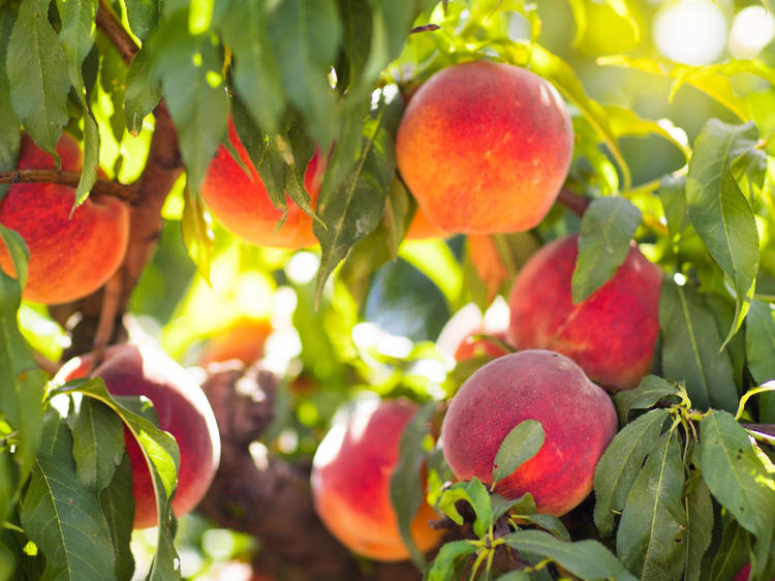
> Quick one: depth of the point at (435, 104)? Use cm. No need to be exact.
52
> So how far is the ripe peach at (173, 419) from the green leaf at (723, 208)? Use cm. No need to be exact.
24
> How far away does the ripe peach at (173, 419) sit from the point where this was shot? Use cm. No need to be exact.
54
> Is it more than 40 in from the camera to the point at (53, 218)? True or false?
false
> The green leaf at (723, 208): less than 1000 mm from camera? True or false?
true
